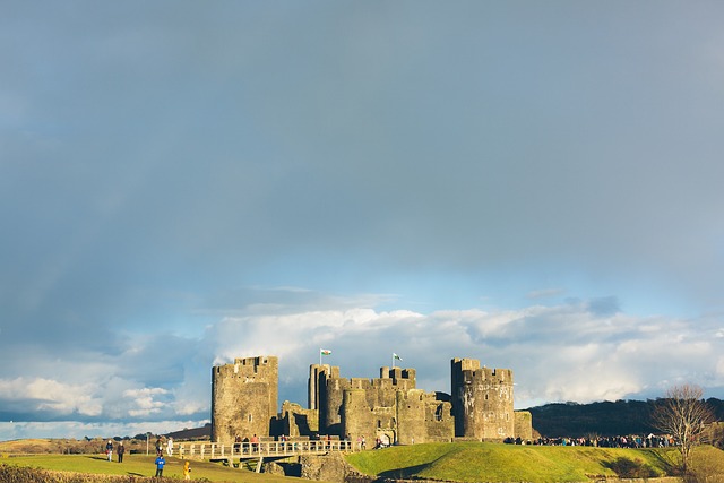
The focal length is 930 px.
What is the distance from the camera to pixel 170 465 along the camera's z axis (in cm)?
6694

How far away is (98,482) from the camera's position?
54.9 m

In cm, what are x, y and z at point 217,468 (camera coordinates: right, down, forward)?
(-1087, 1714, 7038)

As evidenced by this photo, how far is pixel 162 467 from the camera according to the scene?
190 feet

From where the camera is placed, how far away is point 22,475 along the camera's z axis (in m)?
55.5

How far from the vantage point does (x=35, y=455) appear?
73.4 metres

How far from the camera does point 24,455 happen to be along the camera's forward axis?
76.4m

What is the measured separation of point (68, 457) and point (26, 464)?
6773mm

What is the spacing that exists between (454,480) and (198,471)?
23.8 m

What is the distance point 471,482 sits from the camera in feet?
259

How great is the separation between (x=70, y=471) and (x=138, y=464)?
8.62 meters

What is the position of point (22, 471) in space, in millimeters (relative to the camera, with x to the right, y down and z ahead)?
(-20340, 13740, 55875)

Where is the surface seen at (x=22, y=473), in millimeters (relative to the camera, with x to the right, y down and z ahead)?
(-20271, 13829, 55688)

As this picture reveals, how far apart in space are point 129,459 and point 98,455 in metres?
4.00

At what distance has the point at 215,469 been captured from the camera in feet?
227

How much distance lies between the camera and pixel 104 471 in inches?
2304
